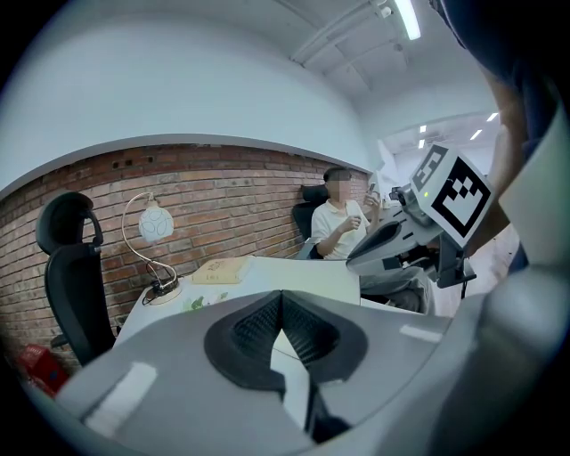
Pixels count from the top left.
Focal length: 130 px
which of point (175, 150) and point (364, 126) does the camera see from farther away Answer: point (364, 126)
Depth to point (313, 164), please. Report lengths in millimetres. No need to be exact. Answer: 1239
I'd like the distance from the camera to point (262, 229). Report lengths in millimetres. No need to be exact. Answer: 881
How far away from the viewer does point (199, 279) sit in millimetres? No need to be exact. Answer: 472
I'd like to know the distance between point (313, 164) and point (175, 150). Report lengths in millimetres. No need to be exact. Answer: 1137
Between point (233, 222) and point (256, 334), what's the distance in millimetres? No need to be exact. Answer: 751
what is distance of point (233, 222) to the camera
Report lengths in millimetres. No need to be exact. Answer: 766
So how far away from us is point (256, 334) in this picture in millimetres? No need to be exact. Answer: 69
